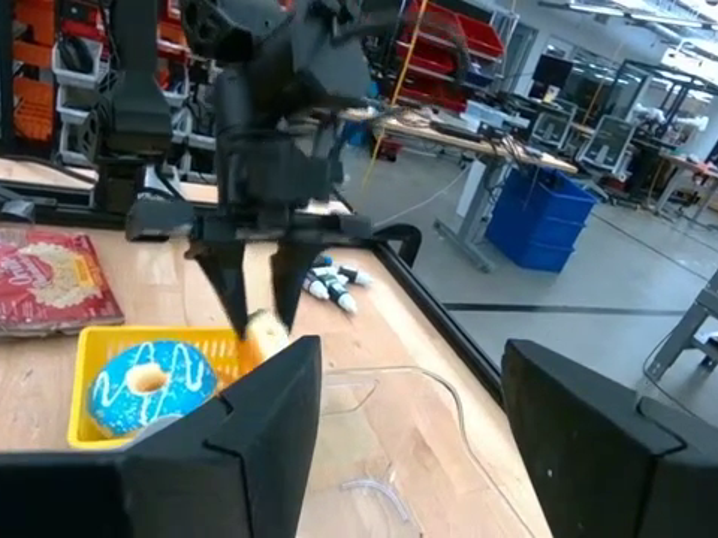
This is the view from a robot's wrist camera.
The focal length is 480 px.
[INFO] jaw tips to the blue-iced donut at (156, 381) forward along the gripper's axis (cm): 18.7
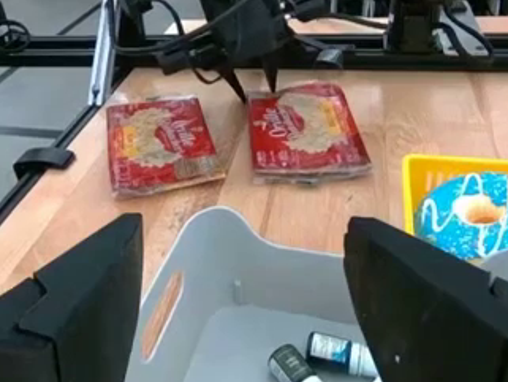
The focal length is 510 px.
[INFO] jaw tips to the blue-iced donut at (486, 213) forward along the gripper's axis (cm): 18.2
